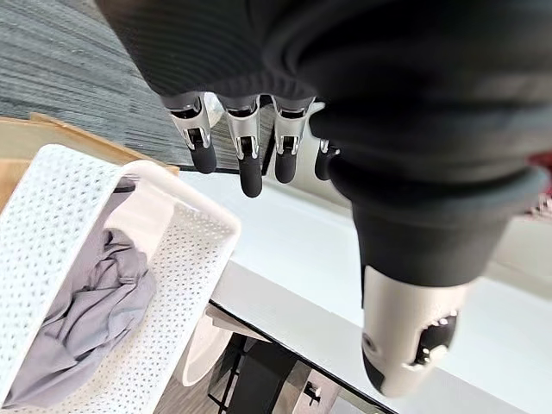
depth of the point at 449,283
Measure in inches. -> 2.8 inches
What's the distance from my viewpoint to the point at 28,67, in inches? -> 20.5 inches
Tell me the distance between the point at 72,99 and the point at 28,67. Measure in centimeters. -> 9.1 centimeters
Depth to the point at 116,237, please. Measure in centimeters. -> 37.6 centimeters
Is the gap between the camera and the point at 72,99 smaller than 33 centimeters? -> no
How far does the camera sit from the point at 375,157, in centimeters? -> 6.3 centimeters
